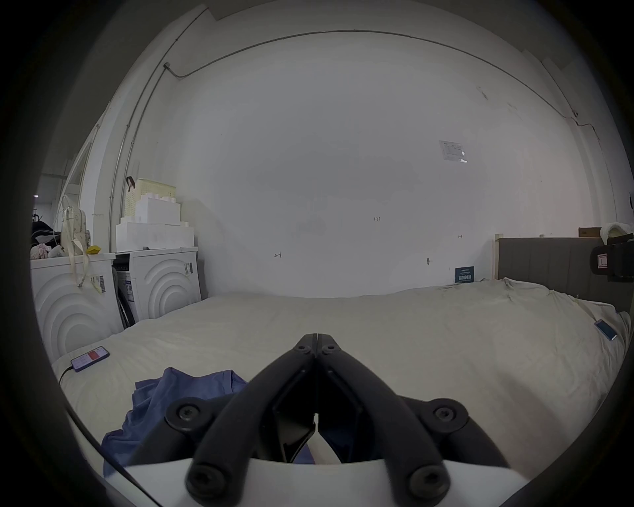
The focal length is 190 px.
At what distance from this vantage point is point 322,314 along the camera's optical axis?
2.656 feet

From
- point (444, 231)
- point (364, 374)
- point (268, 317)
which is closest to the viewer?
point (364, 374)

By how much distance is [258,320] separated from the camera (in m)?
0.73

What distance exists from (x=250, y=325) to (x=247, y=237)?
70.1cm

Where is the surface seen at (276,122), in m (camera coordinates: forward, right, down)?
(1.135, -0.299, -0.965)

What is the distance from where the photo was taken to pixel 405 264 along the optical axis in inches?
43.11

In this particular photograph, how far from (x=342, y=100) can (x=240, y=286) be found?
1.56 m

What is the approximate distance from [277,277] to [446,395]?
1.09m

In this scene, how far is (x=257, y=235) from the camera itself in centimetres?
120.1

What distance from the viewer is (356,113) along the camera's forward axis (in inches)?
42.11

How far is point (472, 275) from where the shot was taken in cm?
103.3

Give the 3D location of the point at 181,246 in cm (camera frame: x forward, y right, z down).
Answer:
(104.6, -91.9, -5.4)

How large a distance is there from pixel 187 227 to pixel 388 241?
4.486ft

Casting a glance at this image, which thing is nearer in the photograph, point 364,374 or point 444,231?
point 364,374

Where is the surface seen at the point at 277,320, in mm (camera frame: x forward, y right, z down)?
(736, -168, 276)

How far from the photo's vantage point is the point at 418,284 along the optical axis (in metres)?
1.09

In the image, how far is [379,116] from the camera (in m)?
1.05

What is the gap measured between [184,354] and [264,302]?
58.9 centimetres

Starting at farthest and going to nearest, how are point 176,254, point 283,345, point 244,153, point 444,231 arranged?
point 244,153 > point 444,231 > point 176,254 > point 283,345

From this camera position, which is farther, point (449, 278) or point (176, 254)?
point (449, 278)

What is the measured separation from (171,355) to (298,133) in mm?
1386

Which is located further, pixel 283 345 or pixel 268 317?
pixel 268 317

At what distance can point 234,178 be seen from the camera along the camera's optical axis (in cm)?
120.0
